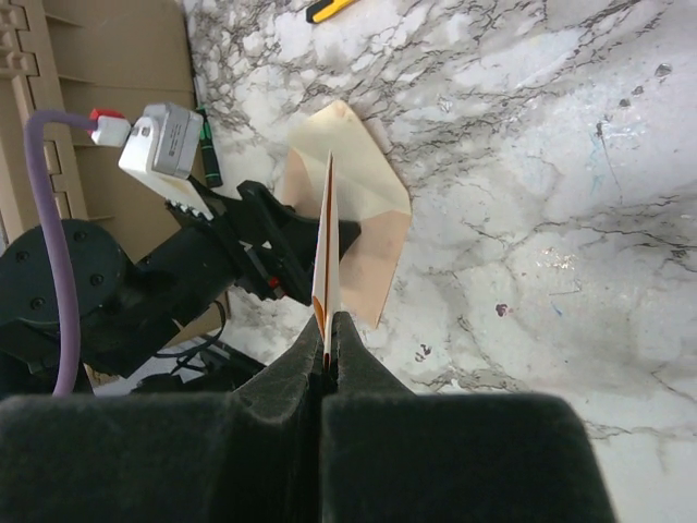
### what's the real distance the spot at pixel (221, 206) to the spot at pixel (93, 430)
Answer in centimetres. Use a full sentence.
In the real scene, the spot at pixel (221, 206) and the spot at pixel (93, 430) are separated by 26.9 centimetres, point to point.

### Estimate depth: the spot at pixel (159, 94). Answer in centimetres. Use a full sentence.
The spot at pixel (159, 94) lies at roughly 49.6 centimetres from the camera.

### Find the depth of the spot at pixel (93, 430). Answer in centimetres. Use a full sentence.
From where the picture was taken, the spot at pixel (93, 430) is about 3.3 centimetres away.

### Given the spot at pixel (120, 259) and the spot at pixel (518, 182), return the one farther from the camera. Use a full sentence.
Out of the spot at pixel (120, 259) and the spot at pixel (518, 182), the one further from the camera is the spot at pixel (518, 182).

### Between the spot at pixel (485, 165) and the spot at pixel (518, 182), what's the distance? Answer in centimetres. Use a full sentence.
From the spot at pixel (485, 165) to the spot at pixel (518, 182) it is 2.5 centimetres.

